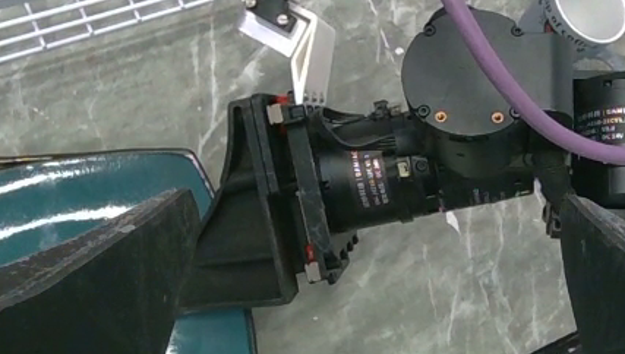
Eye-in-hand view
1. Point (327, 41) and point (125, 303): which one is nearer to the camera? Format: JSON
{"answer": "point (125, 303)"}
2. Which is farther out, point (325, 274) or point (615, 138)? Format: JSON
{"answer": "point (325, 274)"}
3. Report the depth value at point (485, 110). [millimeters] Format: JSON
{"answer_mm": 235}
